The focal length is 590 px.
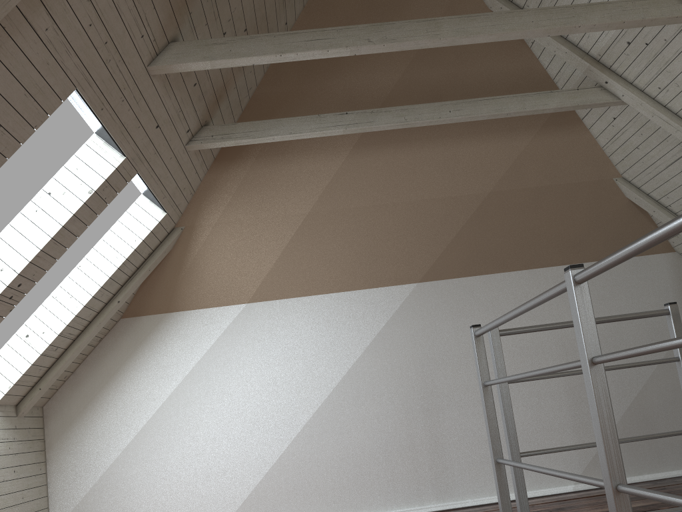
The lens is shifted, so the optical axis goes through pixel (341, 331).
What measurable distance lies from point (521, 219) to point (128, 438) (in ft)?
8.29

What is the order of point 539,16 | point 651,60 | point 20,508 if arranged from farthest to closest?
point 20,508 → point 651,60 → point 539,16

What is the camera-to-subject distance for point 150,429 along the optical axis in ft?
10.7

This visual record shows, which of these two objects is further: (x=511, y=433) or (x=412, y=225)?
(x=412, y=225)

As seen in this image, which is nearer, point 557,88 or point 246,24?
point 246,24

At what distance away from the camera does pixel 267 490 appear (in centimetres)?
324

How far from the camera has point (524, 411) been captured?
132 inches

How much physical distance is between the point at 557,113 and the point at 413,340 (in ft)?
4.70

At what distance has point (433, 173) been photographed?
3159 millimetres

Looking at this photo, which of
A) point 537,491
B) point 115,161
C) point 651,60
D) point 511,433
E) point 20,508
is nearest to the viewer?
point 511,433

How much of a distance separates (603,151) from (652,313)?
1.51m

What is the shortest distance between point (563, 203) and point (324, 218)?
1360 mm

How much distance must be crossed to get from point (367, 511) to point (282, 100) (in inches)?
87.0

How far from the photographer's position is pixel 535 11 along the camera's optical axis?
7.06 feet

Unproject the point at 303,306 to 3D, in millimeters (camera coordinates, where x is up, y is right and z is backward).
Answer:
(150, -219, -3406)

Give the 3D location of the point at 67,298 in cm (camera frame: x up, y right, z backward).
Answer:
(17, -134, -287)

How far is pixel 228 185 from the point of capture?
3068 millimetres

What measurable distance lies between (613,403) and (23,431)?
324 centimetres

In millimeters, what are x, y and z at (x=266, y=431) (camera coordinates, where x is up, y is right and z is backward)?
(-558, -421, -3292)

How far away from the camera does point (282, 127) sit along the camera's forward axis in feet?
8.81

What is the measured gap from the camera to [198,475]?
324 cm

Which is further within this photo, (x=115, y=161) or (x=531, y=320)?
(x=531, y=320)

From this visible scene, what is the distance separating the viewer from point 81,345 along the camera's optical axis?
120 inches
